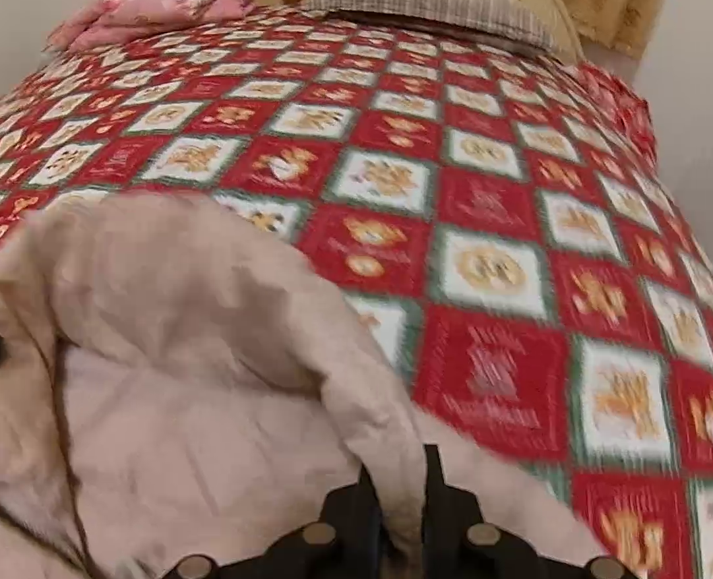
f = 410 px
(1) What is the direct line distance between the spot at (192,339) and the red patchwork bedspread @ (476,221)? Report lengths in m. Return JSON.
Solution: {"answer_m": 0.249}
(2) What depth would a depth sensor at the camera report for the spot at (243,364)? Report lengths in m. Return JSON.
Solution: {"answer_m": 0.158}
(3) depth check: the spot at (513,216) vs the spot at (80,545), which is farther
Return JSON.
Solution: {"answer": "spot at (513,216)"}
